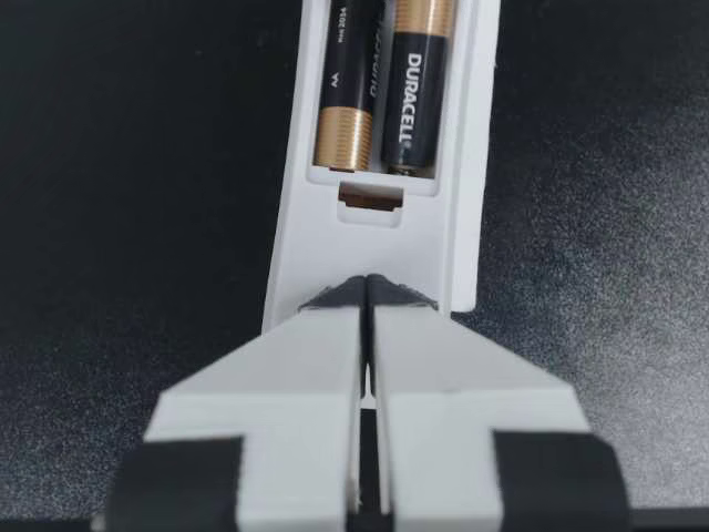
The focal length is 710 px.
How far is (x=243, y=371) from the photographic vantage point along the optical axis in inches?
2.88

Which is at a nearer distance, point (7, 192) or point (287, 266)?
point (287, 266)

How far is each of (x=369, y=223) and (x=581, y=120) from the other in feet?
0.247

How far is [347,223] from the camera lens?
154 millimetres

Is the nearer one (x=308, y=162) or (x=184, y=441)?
(x=184, y=441)

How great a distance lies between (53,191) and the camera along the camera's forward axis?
189mm

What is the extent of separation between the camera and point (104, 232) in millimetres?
188

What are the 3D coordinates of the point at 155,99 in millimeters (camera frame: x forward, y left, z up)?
(192, 60, 44)

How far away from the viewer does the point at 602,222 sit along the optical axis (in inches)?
7.49

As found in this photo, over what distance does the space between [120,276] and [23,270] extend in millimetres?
26

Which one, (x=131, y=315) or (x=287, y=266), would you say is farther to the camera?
(x=131, y=315)

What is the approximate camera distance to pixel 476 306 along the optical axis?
186mm

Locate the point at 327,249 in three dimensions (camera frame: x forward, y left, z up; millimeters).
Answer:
(152, 11, 3)

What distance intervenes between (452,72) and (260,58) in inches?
2.31

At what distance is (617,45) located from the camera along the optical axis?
19.6 centimetres

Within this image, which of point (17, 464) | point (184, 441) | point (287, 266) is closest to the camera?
point (184, 441)

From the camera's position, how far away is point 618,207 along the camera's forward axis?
0.626 ft

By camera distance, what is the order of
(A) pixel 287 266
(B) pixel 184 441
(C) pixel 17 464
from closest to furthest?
(B) pixel 184 441
(A) pixel 287 266
(C) pixel 17 464

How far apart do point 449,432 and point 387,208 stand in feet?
0.344

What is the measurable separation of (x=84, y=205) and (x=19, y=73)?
41 millimetres

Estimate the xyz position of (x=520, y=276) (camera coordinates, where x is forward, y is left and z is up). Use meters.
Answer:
(0.188, -0.038, -0.004)

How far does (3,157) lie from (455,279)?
12.5cm

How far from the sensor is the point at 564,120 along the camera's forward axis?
193 millimetres
